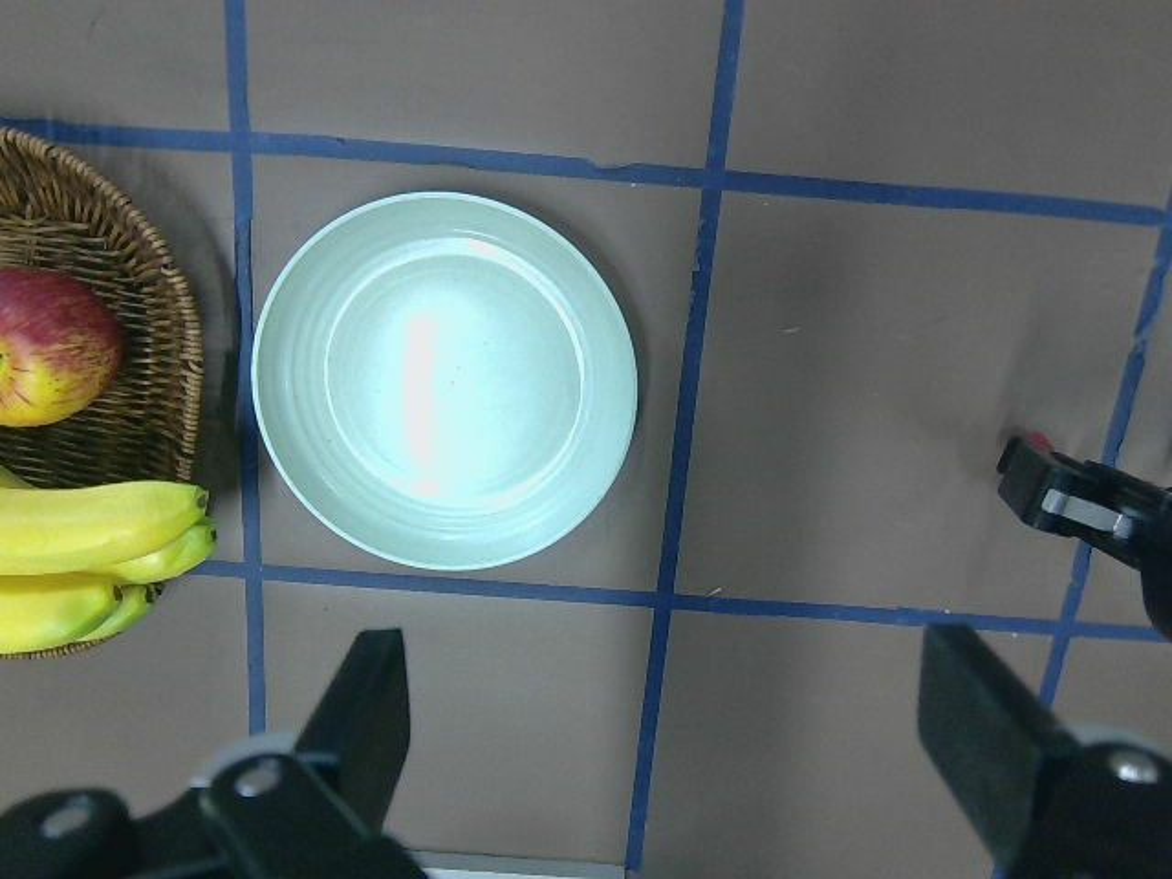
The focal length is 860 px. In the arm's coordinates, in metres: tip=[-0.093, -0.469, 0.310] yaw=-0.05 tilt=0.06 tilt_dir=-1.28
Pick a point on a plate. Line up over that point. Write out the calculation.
Plate: pixel (445, 383)
Where the gripper would land: (624, 365)
Error right in the image ≈ -0.095 m
Error up in the image ≈ -0.011 m
Image right, in the arm's axes = (cos(yaw), sin(yaw)) = (cos(-0.05), sin(-0.05)) = (0.999, -0.050)
Image up, in the arm's axes = (-sin(yaw), cos(yaw)) = (0.050, 0.999)
Move = error right × image right + error up × image up = -0.095 × (0.999, -0.050) + (-0.011) × (0.050, 0.999) = (-0.095, -0.006) m
Target = tip + move = (-0.093, -0.469) + (-0.095, -0.006) = (-0.188, -0.475) m
Distance to move = √((-0.095)² + (-0.006)²) = 0.095 m
Lined up before the move (within 0.02 m)? 0.095 ≥ 0.02, so no
